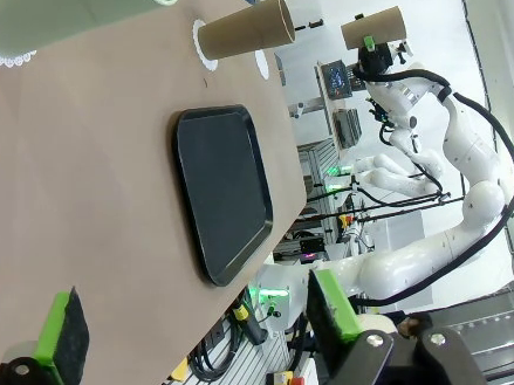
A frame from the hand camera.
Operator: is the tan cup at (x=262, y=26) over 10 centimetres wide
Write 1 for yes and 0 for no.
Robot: 0
